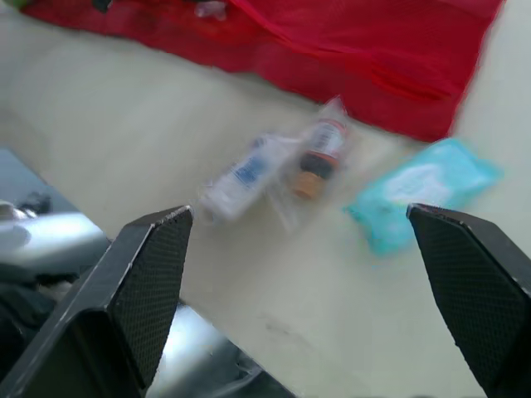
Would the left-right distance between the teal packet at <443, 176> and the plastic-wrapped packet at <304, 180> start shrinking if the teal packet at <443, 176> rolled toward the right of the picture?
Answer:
no
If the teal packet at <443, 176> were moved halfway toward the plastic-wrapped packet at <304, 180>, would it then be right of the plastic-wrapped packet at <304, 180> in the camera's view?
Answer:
yes
